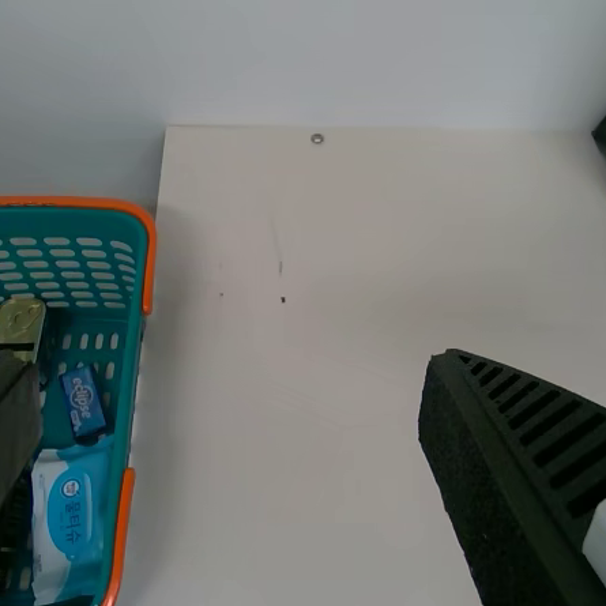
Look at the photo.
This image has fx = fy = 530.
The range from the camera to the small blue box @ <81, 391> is 58 centimeters.
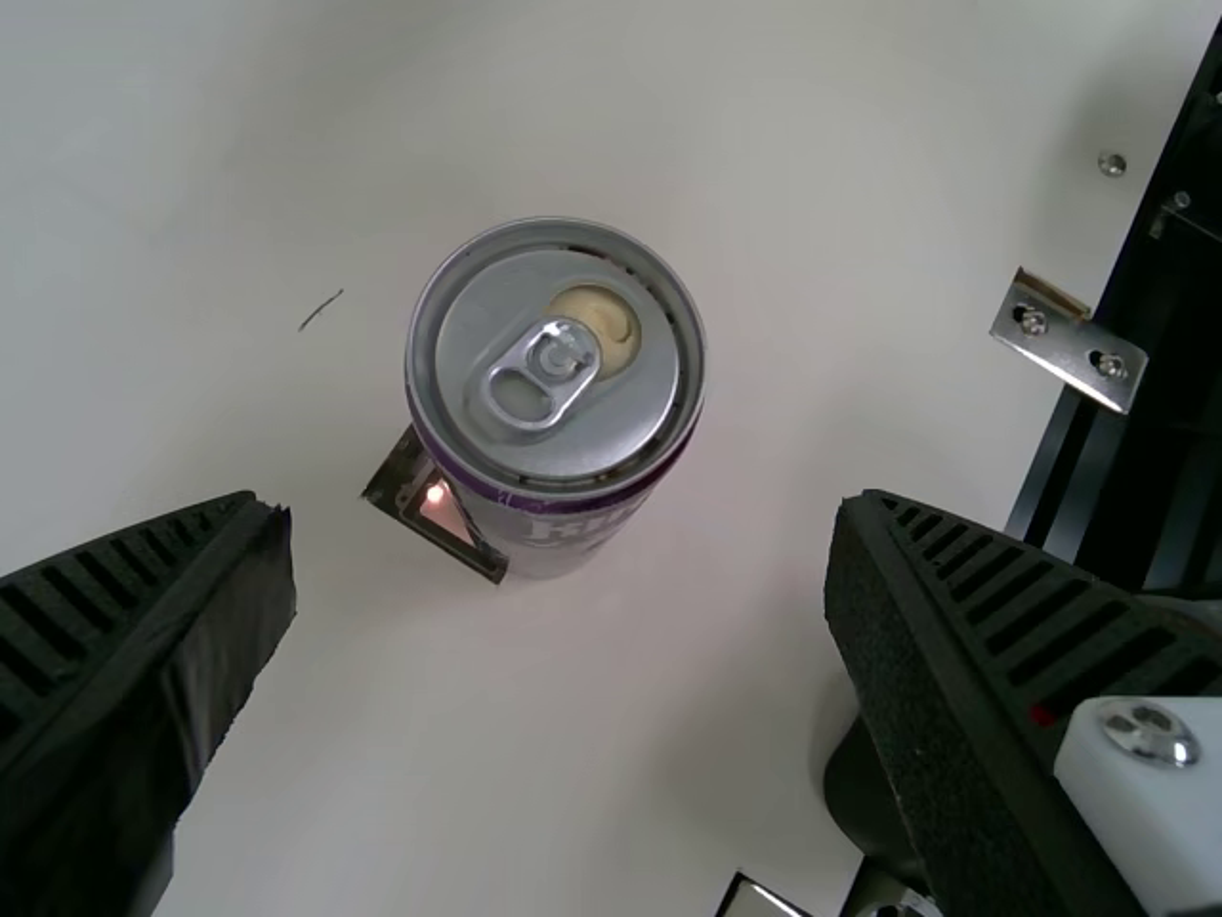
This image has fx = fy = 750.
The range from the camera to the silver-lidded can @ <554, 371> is 13 centimeters.
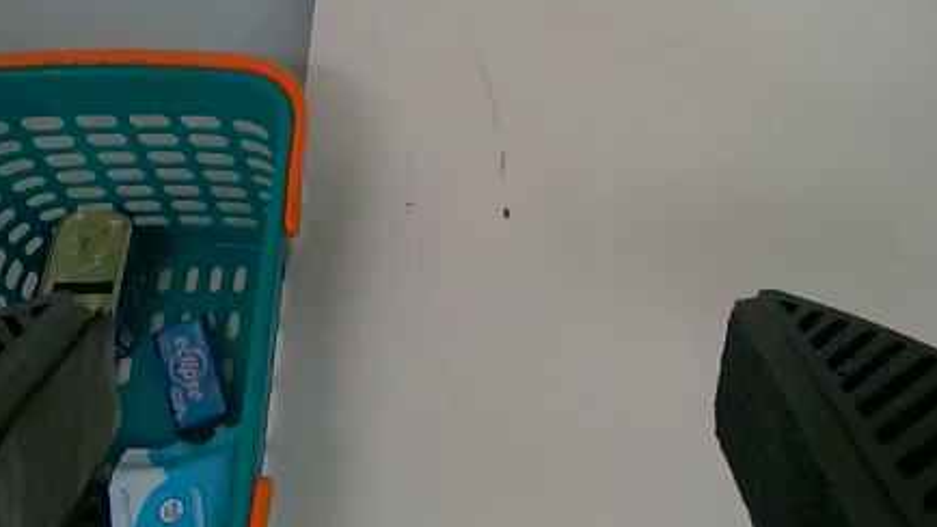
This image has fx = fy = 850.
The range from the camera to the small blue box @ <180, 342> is 58 centimeters.
